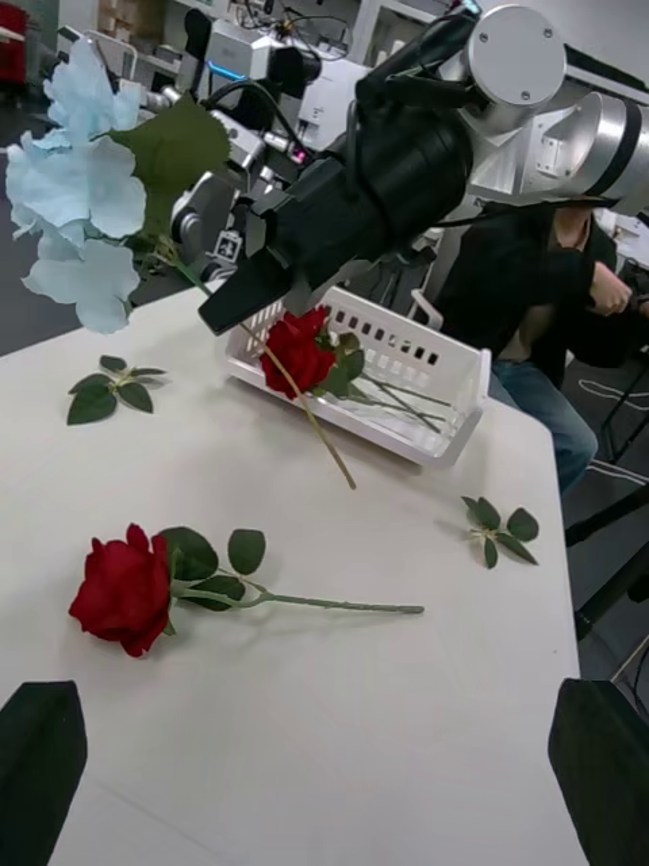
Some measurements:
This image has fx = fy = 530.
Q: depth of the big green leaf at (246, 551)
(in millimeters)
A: 455mm.
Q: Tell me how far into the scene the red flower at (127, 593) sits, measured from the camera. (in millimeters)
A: 368mm.
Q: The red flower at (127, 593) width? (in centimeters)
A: 6.4cm.
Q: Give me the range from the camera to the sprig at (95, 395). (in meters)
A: 0.622m.
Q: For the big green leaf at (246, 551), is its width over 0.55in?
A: Yep.
